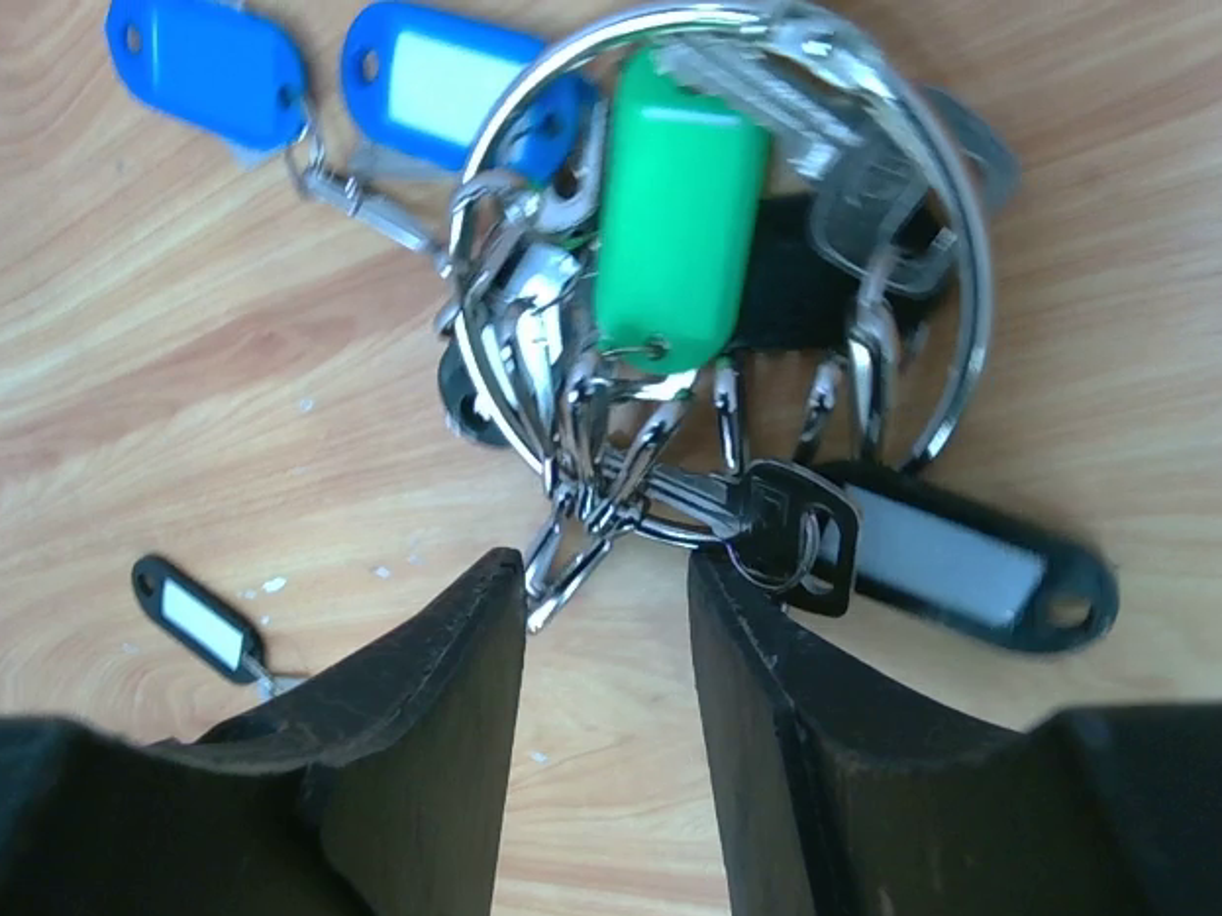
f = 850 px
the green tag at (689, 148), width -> 21 mm.
